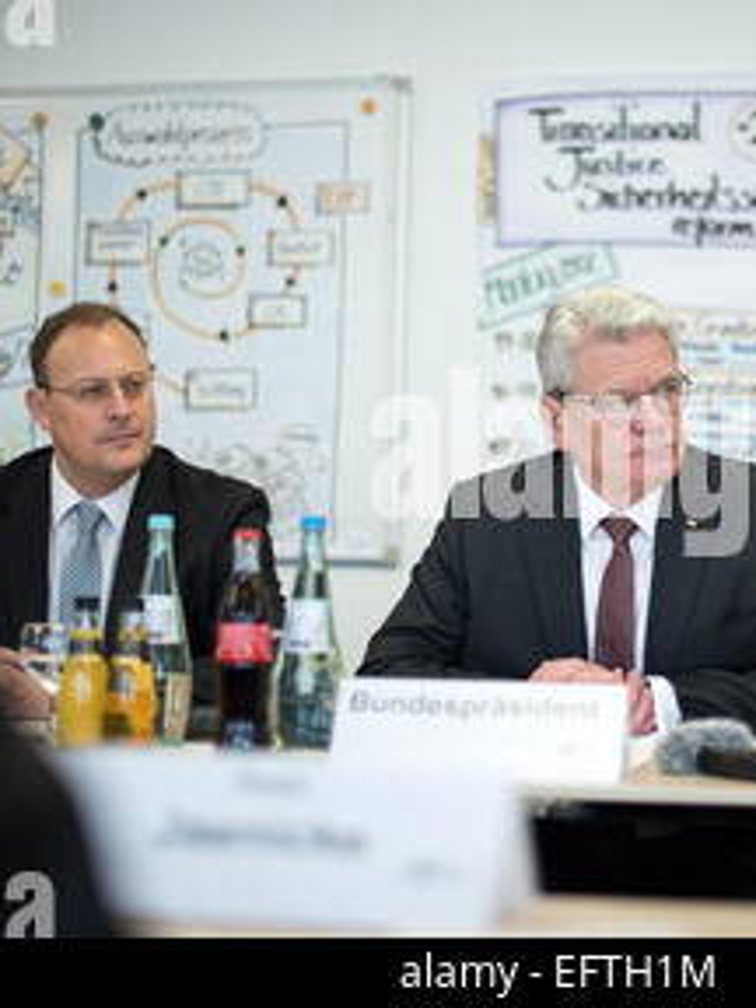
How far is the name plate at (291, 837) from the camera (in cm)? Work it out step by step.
Edge pixels: (85, 831), (528, 849)
True size ≈ 23.2 cm
Size in pixels = √((528 − 85)² + (849 − 831)²) = 443 px
Focal length ≈ 1730 px
Depth = focal length × true size ÷ size in pixels = 1730 × 23.2 ÷ 443 = 90.6 cm
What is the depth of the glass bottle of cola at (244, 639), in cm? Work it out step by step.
Edge pixels: (252, 528), (239, 748)
True size ≈ 31.4 cm
Size in pixels = √((252 − 239)² + (748 − 528)²) = 220 px
Depth = focal length × true size ÷ size in pixels = 1730 × 31.4 ÷ 220 = 246.9 cm
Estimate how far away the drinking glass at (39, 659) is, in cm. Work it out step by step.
Edge pixels: (56, 624), (48, 694)
True size ≈ 11.0 cm
Size in pixels = √((56 − 48)² + (694 − 624)²) = 70 px
Depth = focal length × true size ÷ size in pixels = 1730 × 11.0 ÷ 70 = 271.9 cm
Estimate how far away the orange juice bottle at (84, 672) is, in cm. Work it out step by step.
Edge pixels: (90, 597), (74, 747)
True size ≈ 21.2 cm
Size in pixels = √((90 − 74)² + (747 − 597)²) = 151 px
Depth = focal length × true size ÷ size in pixels = 1730 × 21.2 ÷ 151 = 242.9 cm
